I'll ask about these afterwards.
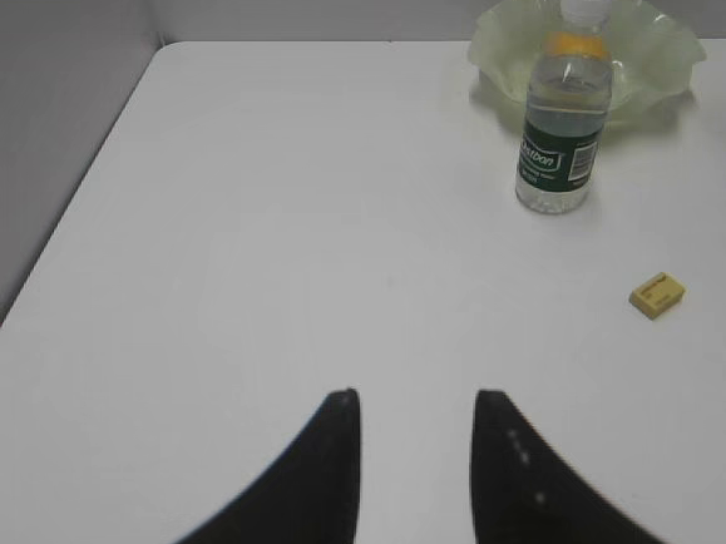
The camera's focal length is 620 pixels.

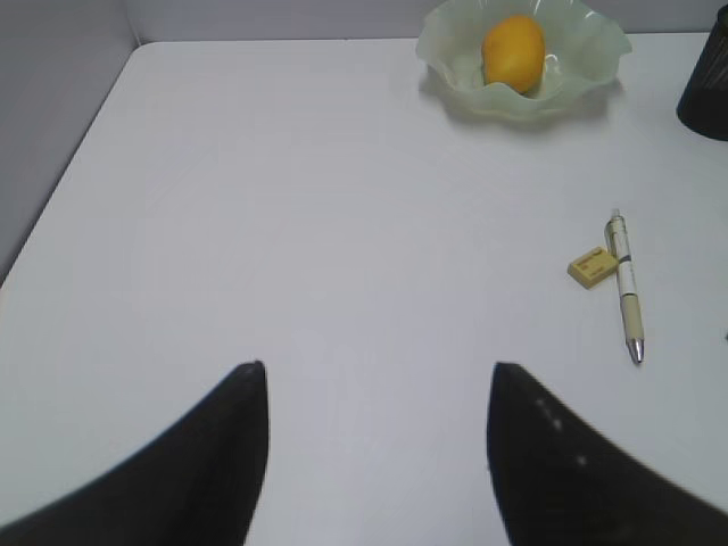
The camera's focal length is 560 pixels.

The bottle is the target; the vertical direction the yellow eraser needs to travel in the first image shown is up.
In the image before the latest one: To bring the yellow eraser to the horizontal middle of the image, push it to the left.
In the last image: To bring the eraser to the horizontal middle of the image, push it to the left.
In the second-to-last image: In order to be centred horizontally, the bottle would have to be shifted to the left.
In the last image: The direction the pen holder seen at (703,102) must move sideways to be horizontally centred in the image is left.
